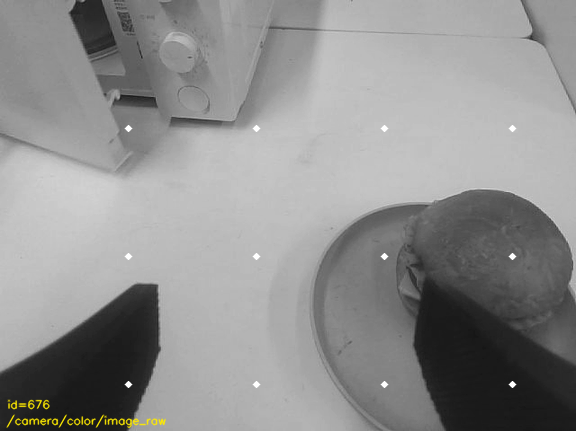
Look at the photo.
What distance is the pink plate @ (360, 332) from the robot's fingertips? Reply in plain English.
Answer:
Right now, the pink plate @ (360, 332) is 269 millimetres from the gripper tips.
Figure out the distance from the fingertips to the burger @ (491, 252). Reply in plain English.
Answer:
The distance from the fingertips to the burger @ (491, 252) is 232 millimetres.
